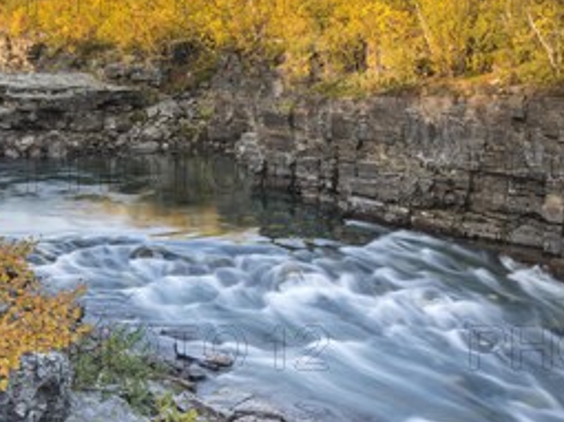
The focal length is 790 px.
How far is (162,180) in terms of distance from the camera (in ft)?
172

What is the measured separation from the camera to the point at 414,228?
128 feet

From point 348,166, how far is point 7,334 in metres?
36.7

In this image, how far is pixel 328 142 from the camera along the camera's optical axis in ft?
149

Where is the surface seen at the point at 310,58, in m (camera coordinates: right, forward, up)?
(1.81, 51.44, 9.85)

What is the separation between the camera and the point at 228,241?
35648 millimetres

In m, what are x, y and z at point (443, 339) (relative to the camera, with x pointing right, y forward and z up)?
(5.13, 25.36, -4.10)

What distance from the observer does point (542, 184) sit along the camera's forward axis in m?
33.2

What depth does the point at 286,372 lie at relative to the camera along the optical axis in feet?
71.1

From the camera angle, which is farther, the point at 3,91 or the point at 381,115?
the point at 3,91

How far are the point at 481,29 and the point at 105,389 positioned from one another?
3010 cm

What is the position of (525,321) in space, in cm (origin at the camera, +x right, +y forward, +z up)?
(823, 2713, -376)

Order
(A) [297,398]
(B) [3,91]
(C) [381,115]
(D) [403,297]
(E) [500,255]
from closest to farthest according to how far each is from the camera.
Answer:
1. (A) [297,398]
2. (D) [403,297]
3. (E) [500,255]
4. (C) [381,115]
5. (B) [3,91]

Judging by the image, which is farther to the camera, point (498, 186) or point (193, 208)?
point (193, 208)

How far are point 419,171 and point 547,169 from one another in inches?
290

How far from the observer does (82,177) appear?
53.1m

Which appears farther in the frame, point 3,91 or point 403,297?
point 3,91

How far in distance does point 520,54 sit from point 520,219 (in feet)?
24.5

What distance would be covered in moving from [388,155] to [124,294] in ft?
60.9

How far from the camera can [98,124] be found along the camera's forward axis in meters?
69.3

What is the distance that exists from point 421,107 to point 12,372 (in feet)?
106

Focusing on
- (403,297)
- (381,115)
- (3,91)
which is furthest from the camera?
(3,91)

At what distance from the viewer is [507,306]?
93.5 feet
